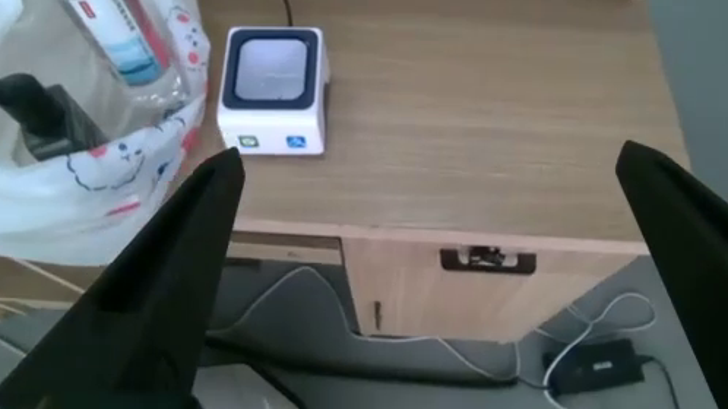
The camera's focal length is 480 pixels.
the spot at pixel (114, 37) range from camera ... 46.0 cm
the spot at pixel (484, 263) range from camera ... 52.9 cm
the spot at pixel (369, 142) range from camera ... 49.7 cm
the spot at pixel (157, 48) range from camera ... 49.0 cm
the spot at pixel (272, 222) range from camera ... 46.5 cm
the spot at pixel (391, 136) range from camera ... 49.9 cm
